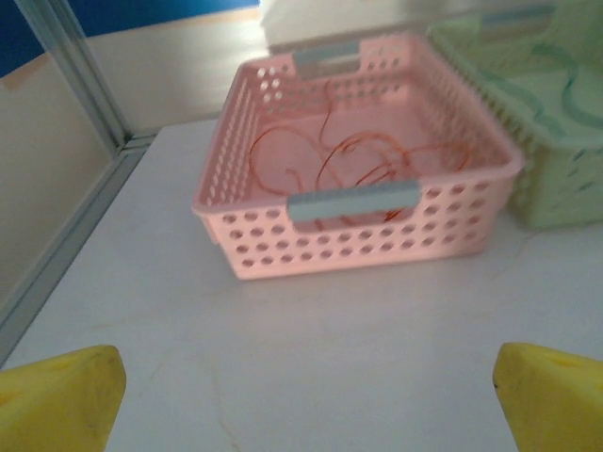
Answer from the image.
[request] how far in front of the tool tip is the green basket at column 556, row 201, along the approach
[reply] About 17.3cm.
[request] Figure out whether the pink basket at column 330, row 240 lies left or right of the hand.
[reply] Right, as far as I can tell.
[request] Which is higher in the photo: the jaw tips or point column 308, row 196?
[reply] In the photo, point column 308, row 196 appears higher than the jaw tips.
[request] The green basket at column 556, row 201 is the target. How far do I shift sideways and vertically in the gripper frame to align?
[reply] The gripper should go 17.6cm right and 2.5cm down.
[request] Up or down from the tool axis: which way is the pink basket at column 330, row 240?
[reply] Go down.
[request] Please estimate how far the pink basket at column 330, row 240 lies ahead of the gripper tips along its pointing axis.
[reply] 15.8cm from the fingertips.
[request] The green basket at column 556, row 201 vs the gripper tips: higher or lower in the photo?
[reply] The green basket at column 556, row 201 is higher in the photo.
